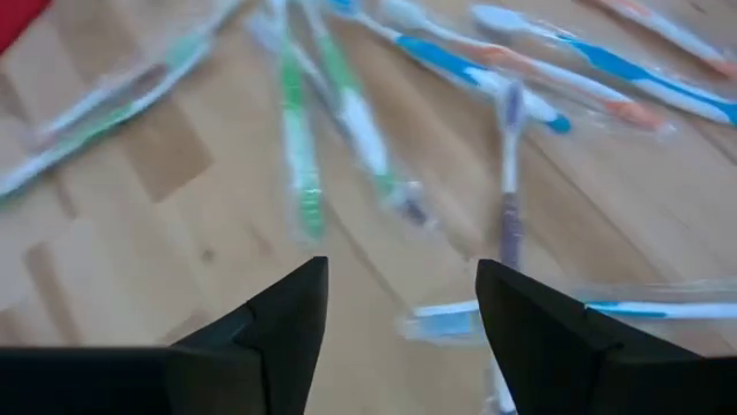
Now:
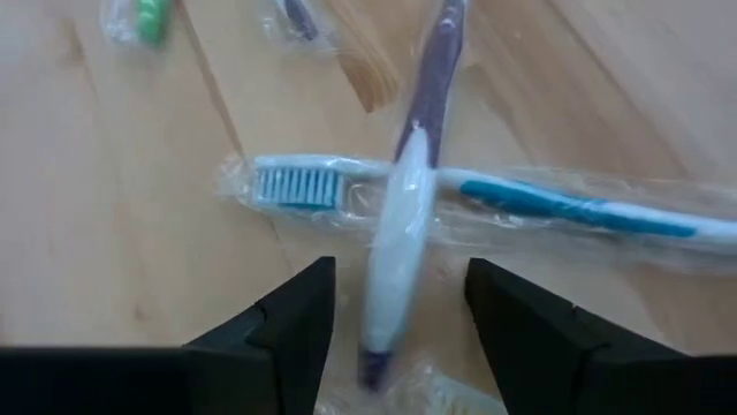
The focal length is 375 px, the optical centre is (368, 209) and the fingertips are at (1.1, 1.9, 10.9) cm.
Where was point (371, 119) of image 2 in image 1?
[469, 264]
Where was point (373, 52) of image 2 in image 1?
[464, 227]
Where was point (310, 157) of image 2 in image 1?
[449, 306]
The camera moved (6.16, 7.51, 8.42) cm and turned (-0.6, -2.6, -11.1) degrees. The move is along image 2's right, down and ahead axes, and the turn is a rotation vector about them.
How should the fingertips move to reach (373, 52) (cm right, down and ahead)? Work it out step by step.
In image 1: (464, 227)
Lens distortion: small
With the camera's turn undone = (464, 227) rotated by (0.6, 2.6, 11.1) degrees = (477, 243)
Disparity in y = 243 - 52 = 191 px
Pixels from centre = 243 - 209 = 34 px
Depth = (focal length * move down - pixels from centre * move ahead) / disparity = (375 * 7.51 - 34 * 8.42) / 191 = (2816.25 - 286.28) / 191 = 2529.97 / 191 = 13.2 cm
Right of the camera = (x - centre x) * depth / focal length = (373 - 368) * 13.2 / 375 = 0.2 cm
Down from the camera = (y - centre y) * depth / focal length = (52 - 209) * 13.2 / 375 = -5.5 cm
From the fingertips = (right, down, depth) - fingertips = (0.2, -5.5, 13.2) - (1.1, 1.9, 10.9) = (-0.9, -7.4, 2.3) cm
Between the fingers? no
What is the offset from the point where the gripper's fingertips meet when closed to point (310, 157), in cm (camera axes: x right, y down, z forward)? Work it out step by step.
In image 1: (449, 306)
Lens distortion: small
With the camera's turn undone = (449, 306) rotated by (0.6, 2.6, 11.1) degrees = (447, 318)
Disparity in y = 318 - 157 = 161 px
Pixels from centre = 318 - 209 = 109 px
Depth = (focal length * move down - pixels from centre * move ahead) / disparity = (375 * 7.51 - 109 * 8.42) / 161 = (2816.25 - 917.78) / 161 = 1898.47 / 161 = 11.8 cm
Right of the camera = (x - centre x) * depth / focal length = (310 - 368) * 11.8 / 375 = -1.8 cm
Down from the camera = (y - centre y) * depth / focal length = (157 - 209) * 11.8 / 375 = -1.6 cm
From the fingertips = (right, down, depth) - fingertips = (-1.8, -1.6, 11.8) - (1.1, 1.9, 10.9) = (-2.9, -3.5, 0.9) cm
Between the fingers? no
